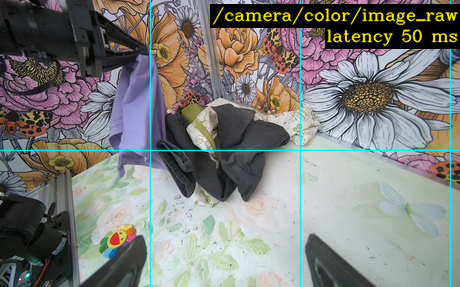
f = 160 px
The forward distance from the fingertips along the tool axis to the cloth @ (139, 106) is 23.1 centimetres.
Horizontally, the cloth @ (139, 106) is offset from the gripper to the left.
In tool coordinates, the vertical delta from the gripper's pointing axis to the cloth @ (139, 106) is 2.6 centimetres up.
